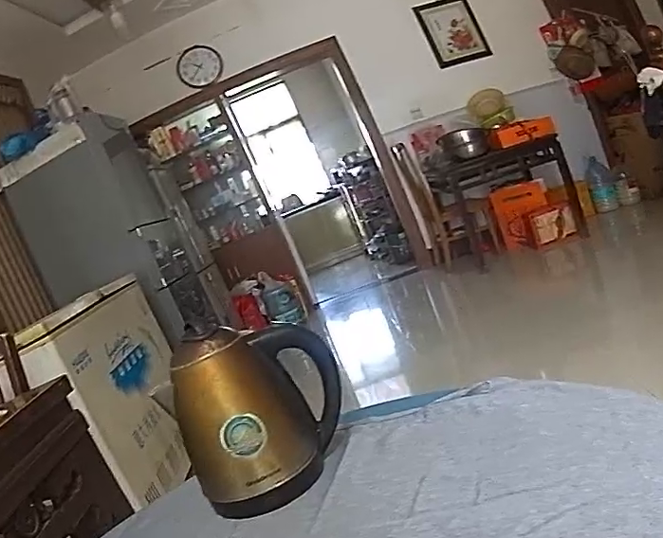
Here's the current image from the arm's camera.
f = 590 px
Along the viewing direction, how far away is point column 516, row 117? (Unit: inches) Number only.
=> 180.4
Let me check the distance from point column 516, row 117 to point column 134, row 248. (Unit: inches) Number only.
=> 128.3
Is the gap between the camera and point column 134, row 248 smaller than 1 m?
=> no
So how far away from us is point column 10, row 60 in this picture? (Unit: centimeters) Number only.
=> 353.1
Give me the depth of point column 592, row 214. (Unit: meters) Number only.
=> 4.419
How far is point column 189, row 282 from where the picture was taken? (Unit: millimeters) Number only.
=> 3366
